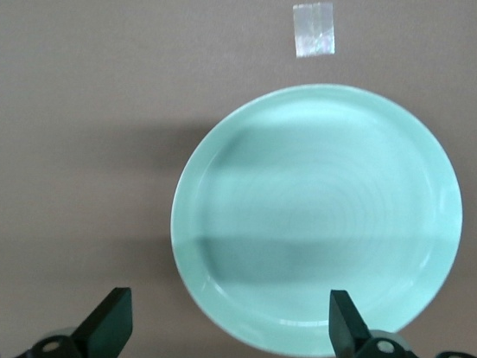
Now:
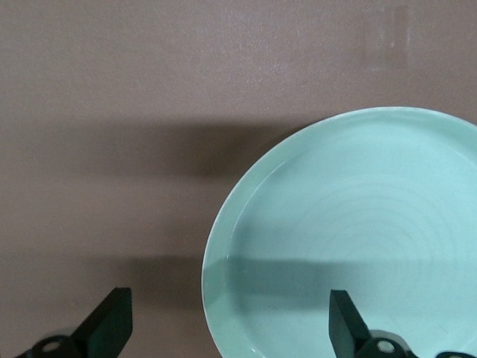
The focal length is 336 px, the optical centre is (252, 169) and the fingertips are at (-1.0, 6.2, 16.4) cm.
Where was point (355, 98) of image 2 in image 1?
[292, 80]
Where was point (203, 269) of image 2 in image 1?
[173, 245]
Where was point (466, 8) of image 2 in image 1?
[379, 2]
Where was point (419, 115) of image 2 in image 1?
[340, 91]
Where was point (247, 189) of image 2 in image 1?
[197, 170]
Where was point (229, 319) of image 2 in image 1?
[204, 286]
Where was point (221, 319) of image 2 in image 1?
[197, 285]
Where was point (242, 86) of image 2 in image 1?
[199, 72]
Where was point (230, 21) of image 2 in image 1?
[186, 20]
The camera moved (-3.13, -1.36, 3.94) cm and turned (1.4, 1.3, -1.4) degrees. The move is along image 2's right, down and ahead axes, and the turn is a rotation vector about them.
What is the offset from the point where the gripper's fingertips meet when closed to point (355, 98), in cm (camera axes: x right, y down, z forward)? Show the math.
Same point in image 1: (292, 80)
Lens distortion: small
Corrected for the turn = (292, 80) rotated by (-1.4, -1.3, 1.4) degrees = (286, 90)
Disparity in x = 286 − 355 = -69 px
Pixels from centre = 286 − 252 = 34 px
Depth = (focal length × move right − pixels from centre × move ahead) / disparity = (336 × (-3.13) − 34 × 3.94) / (-69) = (-1051.68 − 133.96) / (-69) = -1185.64 / (-69) = 17.2 cm
Right of the camera = (x − centre x) × depth / focal length = (355 − 252) × 17.2 / 336 = 5.3 cm
Down from the camera = (y − centre y) × depth / focal length = (98 − 169) × 17.2 / 336 = -3.6 cm
Offset = (right, down, depth) − fingertips = (5.3, -3.6, 17.2) − (-1.0, 6.2, 16.4) = (6.3, -9.8, 0.8) cm
Between the fingers? no
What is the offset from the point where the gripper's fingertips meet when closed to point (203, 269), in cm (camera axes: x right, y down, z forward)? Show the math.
Same point in image 1: (173, 245)
Lens distortion: small
Corrected for the turn = (173, 245) rotated by (-1.4, -1.3, 1.4) degrees = (162, 252)
Disparity in x = 162 − 203 = -41 px
Pixels from centre = 162 − 252 = -90 px
Depth = (focal length × move right − pixels from centre × move ahead) / disparity = (336 × (-3.13) − (-90) × 3.94) / (-41) = (-1051.68 − (-354.6)) / (-41) = -697.08 / (-41) = 17.0 cm
Right of the camera = (x − centre x) × depth / focal length = (203 − 252) × 17.0 / 336 = -2.5 cm
Down from the camera = (y − centre y) × depth / focal length = (269 − 169) × 17.0 / 336 = 5.1 cm
Offset = (right, down, depth) − fingertips = (-2.5, 5.1, 17.0) − (-1.0, 6.2, 16.4) = (-1.5, -1.1, 0.6) cm
Between the fingers? maybe
